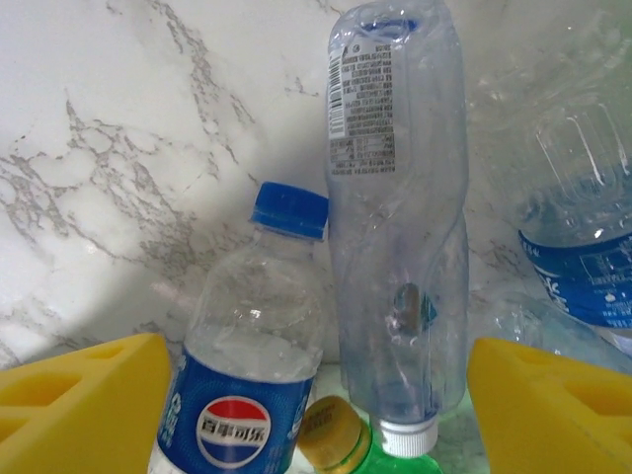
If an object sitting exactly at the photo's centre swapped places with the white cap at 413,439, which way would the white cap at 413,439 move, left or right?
Left
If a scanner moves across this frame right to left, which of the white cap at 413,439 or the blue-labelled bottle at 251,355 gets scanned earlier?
The white cap
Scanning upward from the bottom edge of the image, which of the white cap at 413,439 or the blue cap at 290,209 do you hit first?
The white cap
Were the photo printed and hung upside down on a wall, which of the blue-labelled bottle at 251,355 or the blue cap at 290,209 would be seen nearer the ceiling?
The blue-labelled bottle
